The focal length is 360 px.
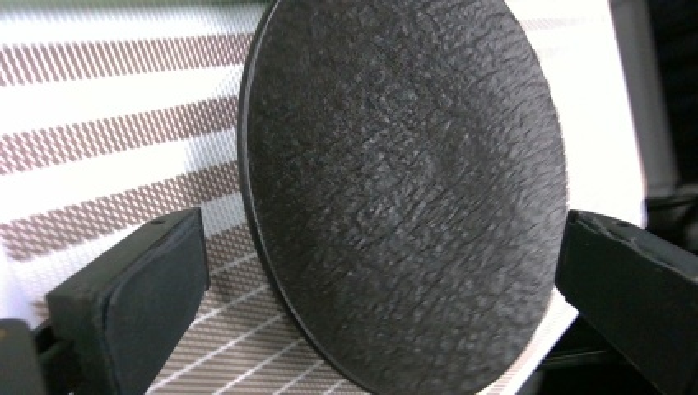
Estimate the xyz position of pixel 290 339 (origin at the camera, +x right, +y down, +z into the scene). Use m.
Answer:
(-0.022, 0.054, 0.136)

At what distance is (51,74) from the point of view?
10.0 centimetres

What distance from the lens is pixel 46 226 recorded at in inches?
3.82

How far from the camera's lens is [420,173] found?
0.171 metres

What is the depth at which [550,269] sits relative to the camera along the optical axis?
20.9 centimetres

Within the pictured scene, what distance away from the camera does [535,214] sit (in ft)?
0.702

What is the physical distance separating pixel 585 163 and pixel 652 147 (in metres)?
1.398

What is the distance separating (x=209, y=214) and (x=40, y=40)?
0.220 feet

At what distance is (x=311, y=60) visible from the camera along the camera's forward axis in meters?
0.130

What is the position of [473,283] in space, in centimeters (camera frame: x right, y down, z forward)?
(6.4, 4.5, 18.3)

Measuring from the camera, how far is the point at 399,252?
6.22 inches

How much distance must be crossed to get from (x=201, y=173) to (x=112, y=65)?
4.1 cm

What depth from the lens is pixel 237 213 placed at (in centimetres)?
12.8

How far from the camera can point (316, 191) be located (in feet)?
0.428

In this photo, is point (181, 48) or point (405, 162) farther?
point (405, 162)

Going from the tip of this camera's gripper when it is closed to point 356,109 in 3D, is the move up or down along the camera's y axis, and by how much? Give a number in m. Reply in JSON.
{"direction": "up", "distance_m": 0.043}

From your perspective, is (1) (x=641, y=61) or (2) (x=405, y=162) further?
(1) (x=641, y=61)

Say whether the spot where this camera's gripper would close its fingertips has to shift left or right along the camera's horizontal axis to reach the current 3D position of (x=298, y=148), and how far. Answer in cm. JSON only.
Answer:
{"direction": "left", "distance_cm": 2.6}

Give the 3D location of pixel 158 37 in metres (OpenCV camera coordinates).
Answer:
(-0.062, -0.052, 0.117)

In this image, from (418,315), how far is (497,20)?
0.535 ft

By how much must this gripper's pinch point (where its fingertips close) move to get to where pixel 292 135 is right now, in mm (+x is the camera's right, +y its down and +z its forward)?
(-28, -27, 10)

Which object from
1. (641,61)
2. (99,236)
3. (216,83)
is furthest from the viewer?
(641,61)

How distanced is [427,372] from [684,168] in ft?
5.878

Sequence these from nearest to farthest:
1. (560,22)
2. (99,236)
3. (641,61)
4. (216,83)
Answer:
(99,236) → (216,83) → (560,22) → (641,61)

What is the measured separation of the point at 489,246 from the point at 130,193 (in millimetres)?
170

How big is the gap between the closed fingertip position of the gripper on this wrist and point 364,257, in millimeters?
37
